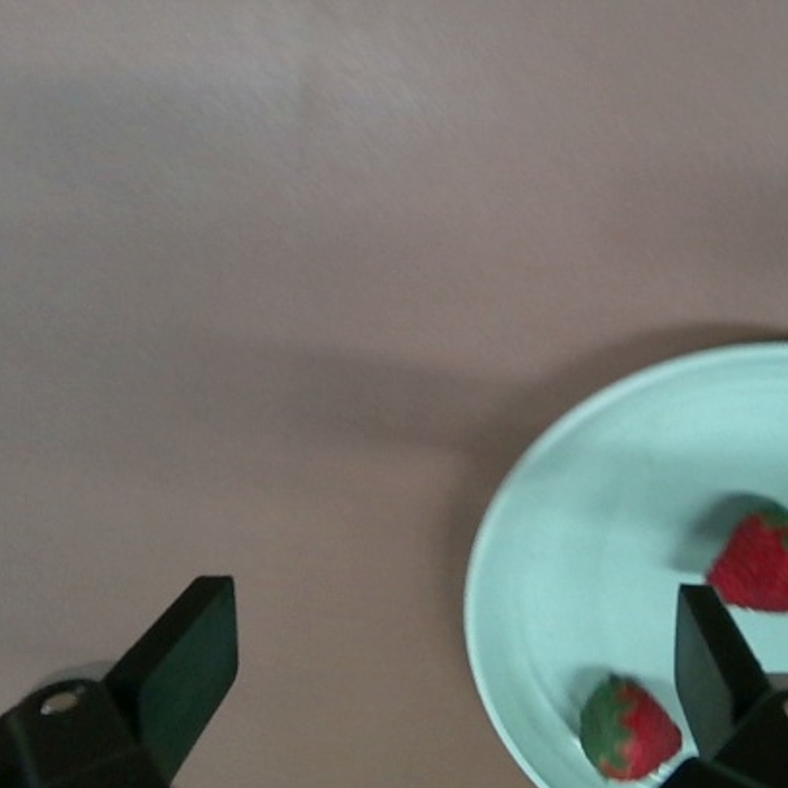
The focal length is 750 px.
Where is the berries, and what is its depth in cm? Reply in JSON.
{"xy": [630, 725], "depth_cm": 26.0}
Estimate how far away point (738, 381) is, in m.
0.234
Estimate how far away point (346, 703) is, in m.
0.303
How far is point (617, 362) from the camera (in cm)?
24.9
